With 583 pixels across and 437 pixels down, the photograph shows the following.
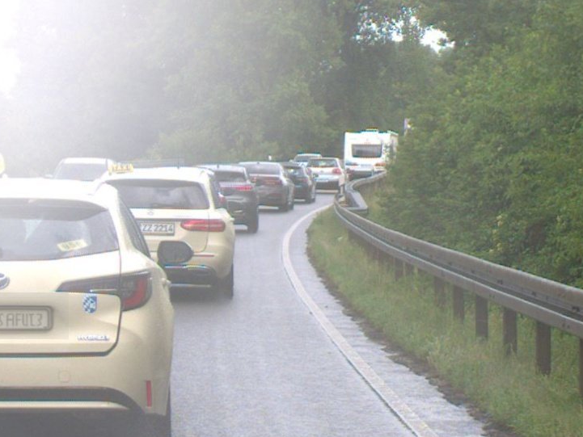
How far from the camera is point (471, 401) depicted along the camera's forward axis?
18.2m

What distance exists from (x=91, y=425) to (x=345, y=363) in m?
7.81

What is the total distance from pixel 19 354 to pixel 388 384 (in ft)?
21.5

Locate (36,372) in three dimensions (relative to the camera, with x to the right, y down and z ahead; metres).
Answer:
(-1.23, 0.74, 13.37)

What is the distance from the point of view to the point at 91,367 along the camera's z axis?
1339cm

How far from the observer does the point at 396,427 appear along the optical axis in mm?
16454

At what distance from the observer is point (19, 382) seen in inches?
526

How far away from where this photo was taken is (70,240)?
1426cm

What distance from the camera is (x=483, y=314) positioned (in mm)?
25264

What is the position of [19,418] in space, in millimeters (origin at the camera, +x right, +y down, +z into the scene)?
(-1314, 965, 13355)

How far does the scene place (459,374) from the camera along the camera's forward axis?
782 inches

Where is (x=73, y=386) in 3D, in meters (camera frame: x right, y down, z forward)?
(-1.06, 0.81, 13.39)

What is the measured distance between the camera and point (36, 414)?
526 inches

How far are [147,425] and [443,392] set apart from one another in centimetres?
553

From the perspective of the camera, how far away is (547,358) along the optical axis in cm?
2139
